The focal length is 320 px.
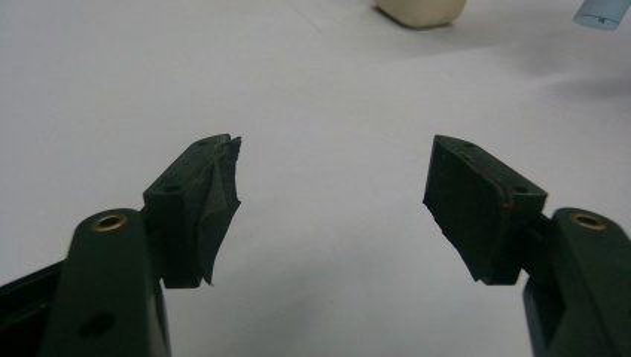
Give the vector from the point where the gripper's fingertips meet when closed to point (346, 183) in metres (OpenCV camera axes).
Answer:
(0.012, 0.007, 0.073)

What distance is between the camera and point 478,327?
0.441ft

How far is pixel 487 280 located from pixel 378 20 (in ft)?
1.084

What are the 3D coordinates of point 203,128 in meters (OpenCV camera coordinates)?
(-0.069, -0.031, 0.198)

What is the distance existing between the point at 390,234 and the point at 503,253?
0.275 feet

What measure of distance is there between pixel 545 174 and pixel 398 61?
5.87 inches

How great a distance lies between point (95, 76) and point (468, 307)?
0.872ft

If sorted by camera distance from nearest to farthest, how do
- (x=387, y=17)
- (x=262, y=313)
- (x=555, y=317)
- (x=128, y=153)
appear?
(x=555, y=317) → (x=262, y=313) → (x=128, y=153) → (x=387, y=17)

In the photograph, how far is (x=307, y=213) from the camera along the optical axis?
0.164 m

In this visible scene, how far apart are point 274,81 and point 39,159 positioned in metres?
0.150

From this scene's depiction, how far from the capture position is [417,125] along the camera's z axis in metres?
0.226

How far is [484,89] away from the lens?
27.1 cm

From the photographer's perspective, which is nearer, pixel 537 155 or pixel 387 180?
pixel 387 180

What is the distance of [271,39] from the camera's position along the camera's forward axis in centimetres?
28.8

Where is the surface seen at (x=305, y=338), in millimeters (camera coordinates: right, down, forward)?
(-4, 62, 124)

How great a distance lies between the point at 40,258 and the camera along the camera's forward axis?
0.438 ft

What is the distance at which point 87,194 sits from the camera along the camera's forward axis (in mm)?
157

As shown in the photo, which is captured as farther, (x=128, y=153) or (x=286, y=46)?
(x=286, y=46)

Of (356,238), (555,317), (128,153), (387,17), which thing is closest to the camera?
(555,317)

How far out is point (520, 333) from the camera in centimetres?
13.5

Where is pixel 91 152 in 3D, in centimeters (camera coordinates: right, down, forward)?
(-12.3, -1.4, 17.5)

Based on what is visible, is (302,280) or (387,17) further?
(387,17)

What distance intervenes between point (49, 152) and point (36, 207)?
0.038 metres

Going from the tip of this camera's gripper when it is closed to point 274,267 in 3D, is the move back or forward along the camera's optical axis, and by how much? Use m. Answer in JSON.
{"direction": "forward", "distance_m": 0.035}

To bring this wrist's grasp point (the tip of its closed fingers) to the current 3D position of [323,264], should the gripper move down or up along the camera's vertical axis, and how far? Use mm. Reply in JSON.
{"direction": "down", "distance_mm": 43}

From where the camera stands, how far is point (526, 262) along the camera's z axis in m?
0.077

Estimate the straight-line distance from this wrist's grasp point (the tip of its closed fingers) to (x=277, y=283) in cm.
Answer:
6.2
